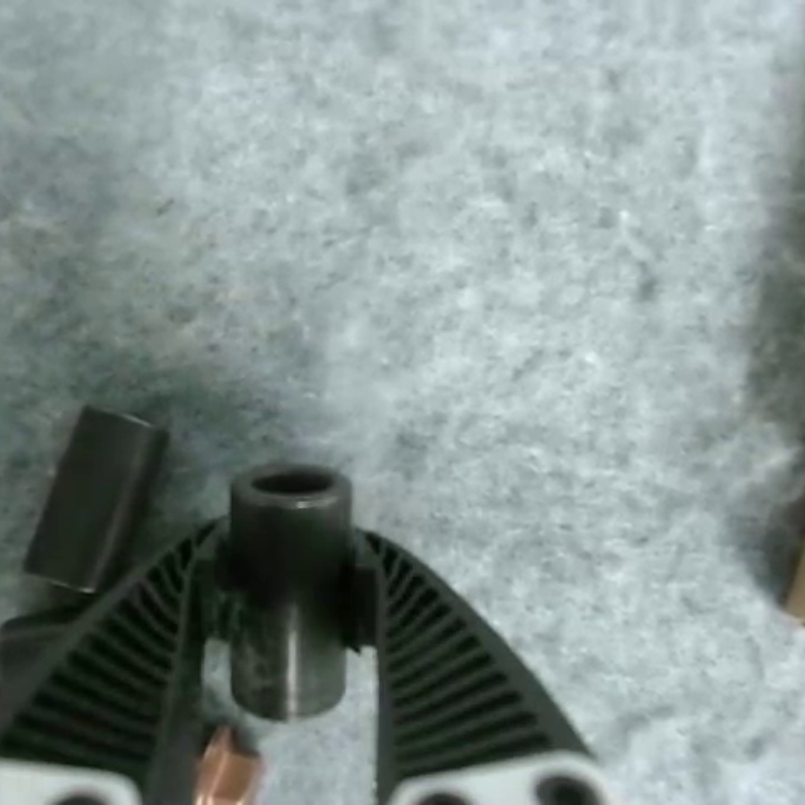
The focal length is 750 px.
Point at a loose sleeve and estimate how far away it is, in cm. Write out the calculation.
Pixel: (94, 502)
Endpoints: (66, 588), (128, 414)
Size in the image = √((128 − 66)² + (588 − 414)²) = 185 px
True size ≈ 3.3 cm
Depth = focal length × true size / size in the image = 750 × 3.3 / 185 = 13.4 cm
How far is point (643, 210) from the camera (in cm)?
16.3
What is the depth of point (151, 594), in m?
0.106
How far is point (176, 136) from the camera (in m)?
0.167
